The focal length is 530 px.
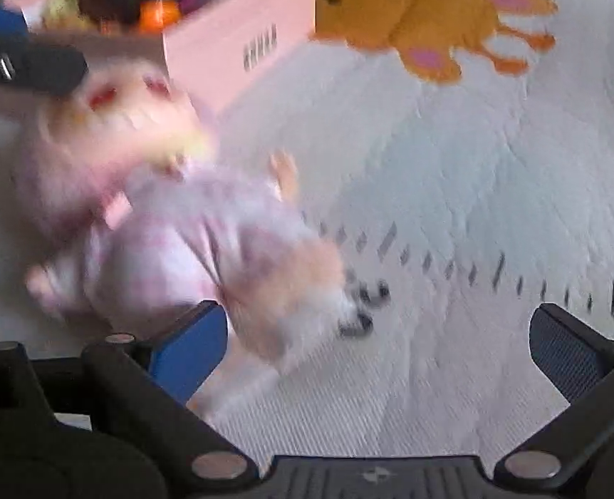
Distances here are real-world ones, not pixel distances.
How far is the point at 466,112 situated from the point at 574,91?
8.9 cm

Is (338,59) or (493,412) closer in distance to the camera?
(493,412)

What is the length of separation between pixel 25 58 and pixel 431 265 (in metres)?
0.17

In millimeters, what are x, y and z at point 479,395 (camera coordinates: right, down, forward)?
(56, 50, 165)

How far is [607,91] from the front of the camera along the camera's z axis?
31.1cm

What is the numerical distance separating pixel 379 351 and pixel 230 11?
0.21 metres

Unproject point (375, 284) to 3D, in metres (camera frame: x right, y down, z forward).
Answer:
(0.027, 0.014, 0.208)

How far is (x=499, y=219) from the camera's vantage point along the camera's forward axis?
229 millimetres

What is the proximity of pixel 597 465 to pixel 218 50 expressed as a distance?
282mm

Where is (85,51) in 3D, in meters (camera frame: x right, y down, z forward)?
(-0.124, -0.102, 0.253)

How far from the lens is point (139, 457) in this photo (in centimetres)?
6.2

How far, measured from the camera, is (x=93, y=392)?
0.08 meters

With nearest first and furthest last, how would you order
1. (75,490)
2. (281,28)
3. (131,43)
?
(75,490)
(131,43)
(281,28)

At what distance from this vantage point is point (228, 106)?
1.020 ft

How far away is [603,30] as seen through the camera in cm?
36.0

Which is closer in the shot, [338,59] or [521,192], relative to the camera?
[521,192]

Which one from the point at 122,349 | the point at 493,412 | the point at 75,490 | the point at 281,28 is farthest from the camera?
the point at 281,28

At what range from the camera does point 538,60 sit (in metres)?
0.35

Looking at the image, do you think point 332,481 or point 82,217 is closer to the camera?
point 332,481

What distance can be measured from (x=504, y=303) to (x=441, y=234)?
4.7 centimetres

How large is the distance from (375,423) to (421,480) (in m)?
0.11

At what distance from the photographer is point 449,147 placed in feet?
0.91

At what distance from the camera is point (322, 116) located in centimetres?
31.0
